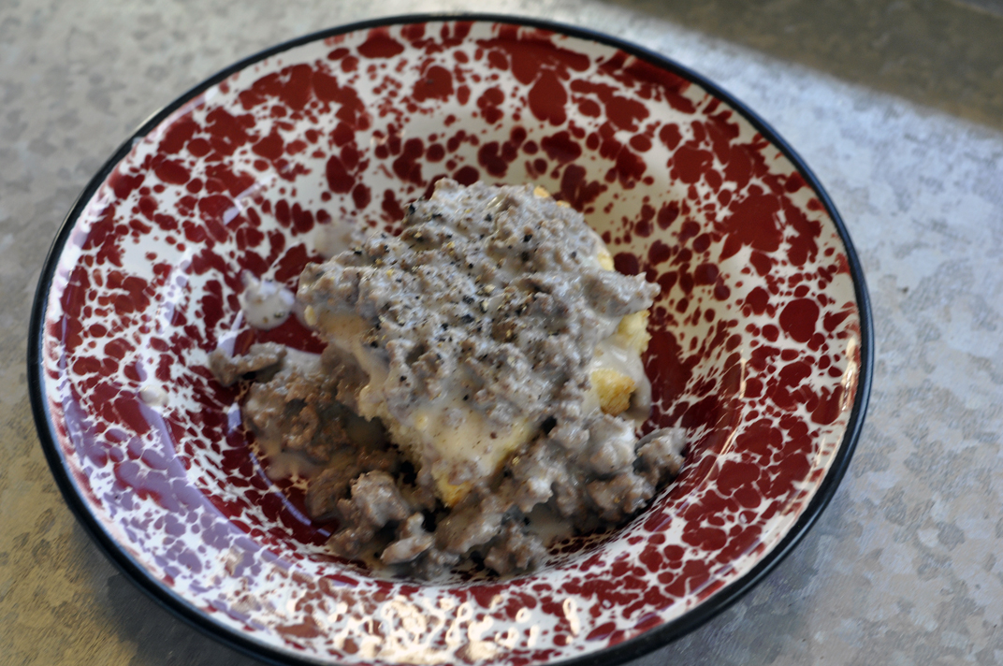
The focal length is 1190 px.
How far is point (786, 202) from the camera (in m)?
0.361
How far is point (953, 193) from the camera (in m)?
0.433
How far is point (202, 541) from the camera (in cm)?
30.9
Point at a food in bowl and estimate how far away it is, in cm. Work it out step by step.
Pixel: (463, 387)
Edges: (259, 440), (644, 339)
Size in pixels = √((644 - 259)² + (440 - 339)²) = 398 px
True size ≈ 11.0 cm
Distance from the camera = focal length · true size / size in pixels = 1190 · 11.0 / 398 = 32.9 cm
